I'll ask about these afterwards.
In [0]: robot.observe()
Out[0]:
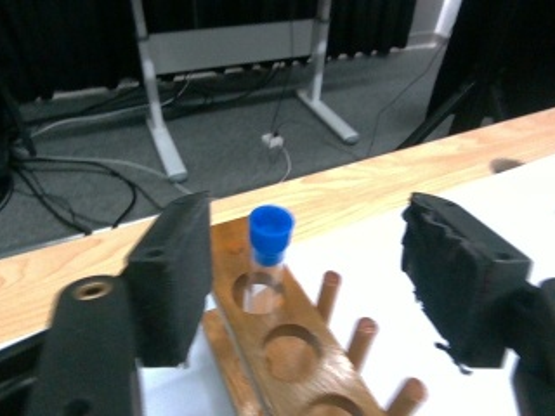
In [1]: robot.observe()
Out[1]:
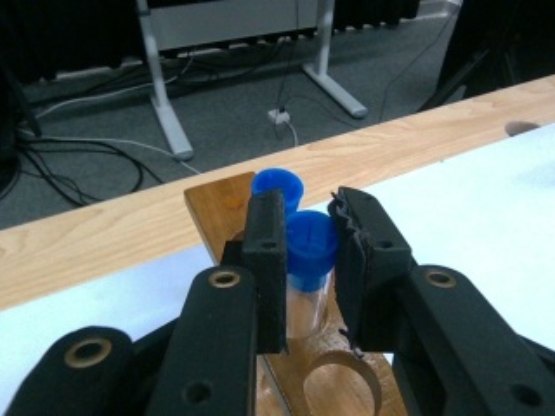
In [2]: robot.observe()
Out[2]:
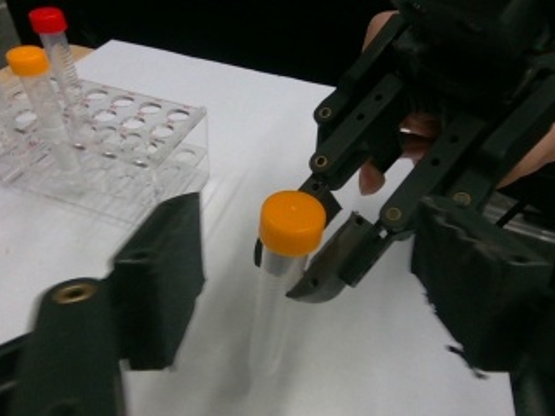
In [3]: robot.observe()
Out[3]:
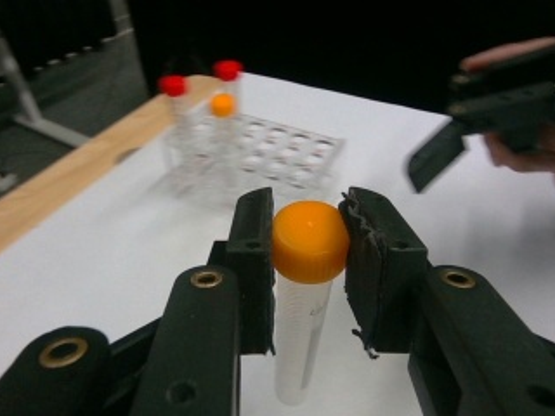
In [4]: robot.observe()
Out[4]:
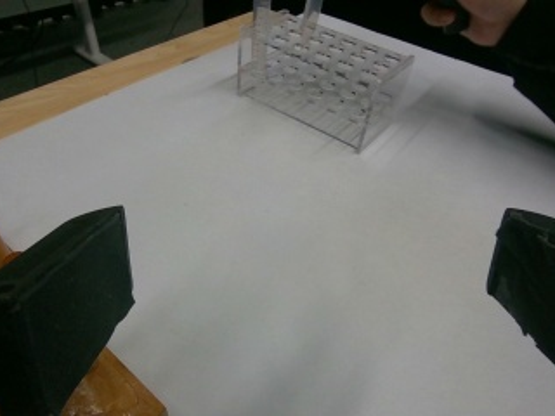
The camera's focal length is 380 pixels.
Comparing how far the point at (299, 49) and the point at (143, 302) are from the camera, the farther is the point at (299, 49).
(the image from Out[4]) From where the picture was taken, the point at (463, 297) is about 0.26 m away.
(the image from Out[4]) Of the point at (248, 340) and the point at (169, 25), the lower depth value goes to the point at (248, 340).
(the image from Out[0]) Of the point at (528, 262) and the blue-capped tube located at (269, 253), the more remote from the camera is the blue-capped tube located at (269, 253).
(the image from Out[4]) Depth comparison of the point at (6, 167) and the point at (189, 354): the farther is the point at (6, 167).
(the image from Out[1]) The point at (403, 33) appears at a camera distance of 2.24 m.
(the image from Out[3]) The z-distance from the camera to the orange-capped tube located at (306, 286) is 0.09 m.
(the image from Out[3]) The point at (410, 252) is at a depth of 0.07 m.
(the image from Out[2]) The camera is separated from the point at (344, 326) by 0.25 m.
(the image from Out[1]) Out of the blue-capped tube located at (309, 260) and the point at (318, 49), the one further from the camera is the point at (318, 49).
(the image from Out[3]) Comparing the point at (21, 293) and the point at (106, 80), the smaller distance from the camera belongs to the point at (21, 293).
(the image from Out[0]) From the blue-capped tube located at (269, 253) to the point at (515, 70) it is 1.51 m.
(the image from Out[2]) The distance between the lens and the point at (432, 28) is 0.13 m.
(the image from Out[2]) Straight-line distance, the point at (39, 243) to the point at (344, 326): 0.23 m.
